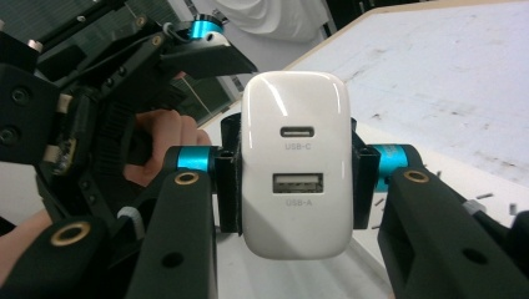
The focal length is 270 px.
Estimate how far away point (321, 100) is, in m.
0.087
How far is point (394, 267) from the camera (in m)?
0.072
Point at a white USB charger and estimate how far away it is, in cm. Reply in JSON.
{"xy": [293, 99], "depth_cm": 8.7}
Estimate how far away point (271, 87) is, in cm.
8.8
